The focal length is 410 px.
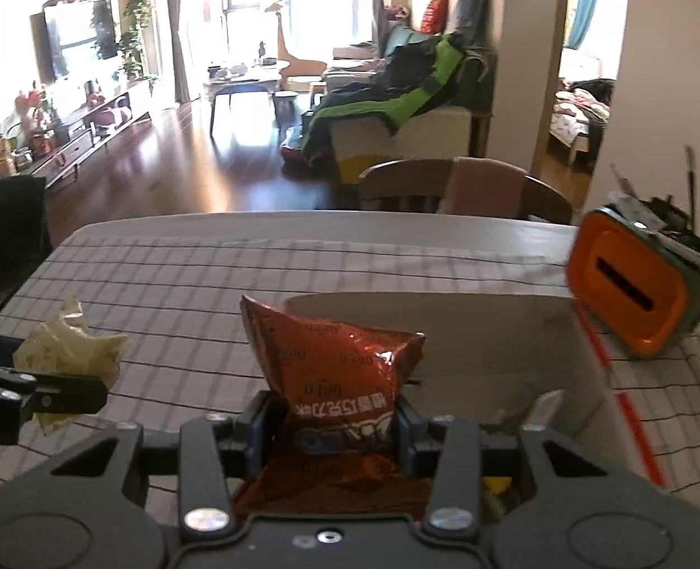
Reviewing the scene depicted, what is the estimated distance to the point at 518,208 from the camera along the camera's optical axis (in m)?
0.805

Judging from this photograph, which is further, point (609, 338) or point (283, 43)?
point (283, 43)

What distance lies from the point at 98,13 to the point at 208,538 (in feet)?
14.920

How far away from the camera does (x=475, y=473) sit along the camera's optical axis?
6.8 cm

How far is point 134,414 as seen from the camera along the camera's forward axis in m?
0.372

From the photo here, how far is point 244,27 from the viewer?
154.70 inches

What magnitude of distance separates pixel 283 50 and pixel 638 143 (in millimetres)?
4123

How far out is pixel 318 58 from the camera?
419.5 cm

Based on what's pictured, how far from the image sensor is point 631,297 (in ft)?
1.364

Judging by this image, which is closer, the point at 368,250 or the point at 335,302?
the point at 335,302

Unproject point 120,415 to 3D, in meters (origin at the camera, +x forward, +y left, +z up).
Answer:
(0.369, 0.238, -0.135)

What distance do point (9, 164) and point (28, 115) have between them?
71.5 centimetres

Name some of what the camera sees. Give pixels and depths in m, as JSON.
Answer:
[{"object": "wooden chair", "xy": [414, 177], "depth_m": 0.836}, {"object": "red-brown foil snack bag", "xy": [335, 364], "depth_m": 0.115}]

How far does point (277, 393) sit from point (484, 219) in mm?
640

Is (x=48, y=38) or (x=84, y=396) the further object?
(x=48, y=38)

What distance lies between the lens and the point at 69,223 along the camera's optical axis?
2276 mm

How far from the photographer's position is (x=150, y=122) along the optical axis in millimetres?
3880

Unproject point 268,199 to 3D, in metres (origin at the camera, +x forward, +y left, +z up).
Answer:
(2.436, 0.488, 0.513)
